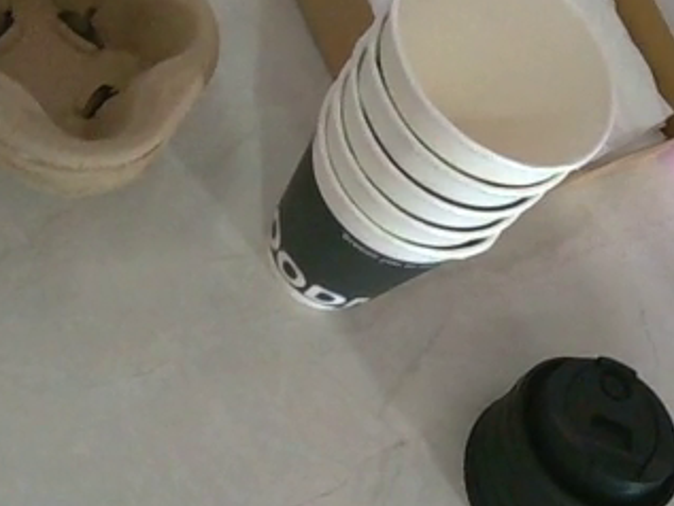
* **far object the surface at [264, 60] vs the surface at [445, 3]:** The surface at [264, 60].
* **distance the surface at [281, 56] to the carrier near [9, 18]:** 5.7 inches.
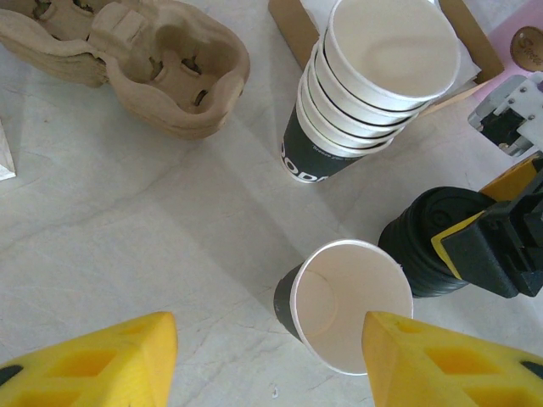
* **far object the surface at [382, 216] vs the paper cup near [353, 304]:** The surface at [382, 216].
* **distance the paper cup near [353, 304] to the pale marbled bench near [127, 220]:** 8.7 inches.
